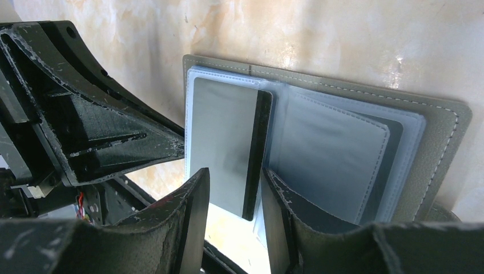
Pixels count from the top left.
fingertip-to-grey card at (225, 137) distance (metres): 0.02
